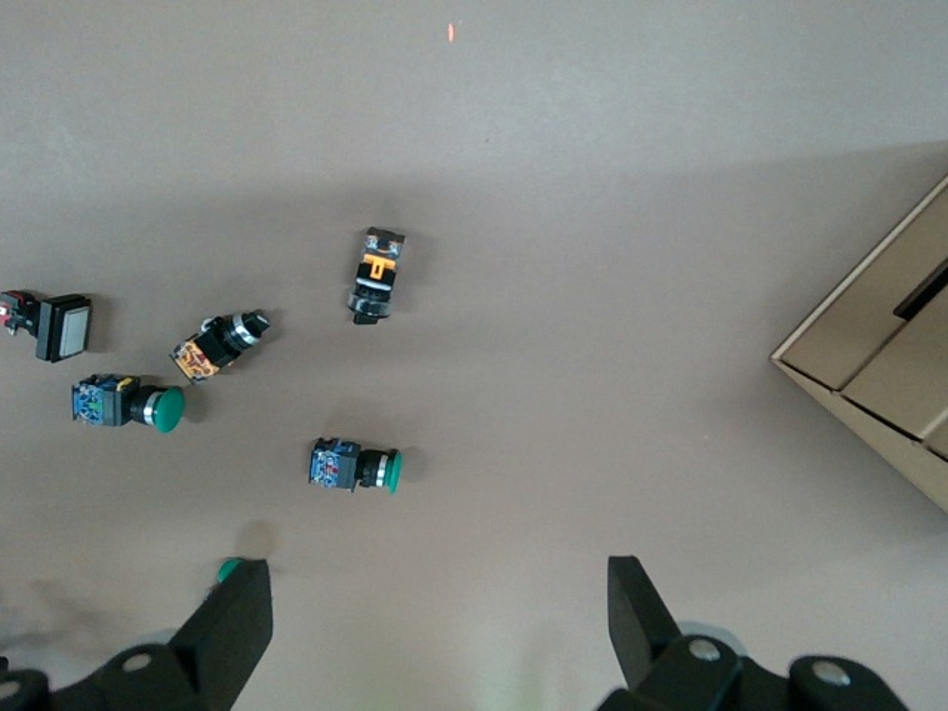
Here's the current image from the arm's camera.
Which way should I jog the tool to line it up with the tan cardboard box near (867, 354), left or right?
Right
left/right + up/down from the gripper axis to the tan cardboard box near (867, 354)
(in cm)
30.9 centimetres right, then 3.1 centimetres up
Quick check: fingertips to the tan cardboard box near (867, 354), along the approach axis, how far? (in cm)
27.0 centimetres
